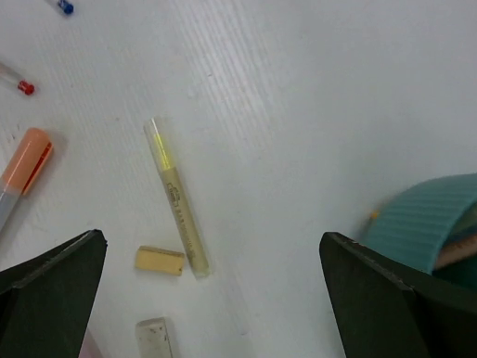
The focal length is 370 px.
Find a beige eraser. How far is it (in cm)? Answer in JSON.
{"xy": [160, 261], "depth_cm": 24.3}
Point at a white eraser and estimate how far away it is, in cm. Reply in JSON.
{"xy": [158, 343], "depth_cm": 25.7}
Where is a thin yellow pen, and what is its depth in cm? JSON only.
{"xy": [176, 198], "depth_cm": 26.4}
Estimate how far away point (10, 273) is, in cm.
9.8
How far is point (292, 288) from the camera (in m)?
0.273
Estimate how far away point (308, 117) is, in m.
0.274
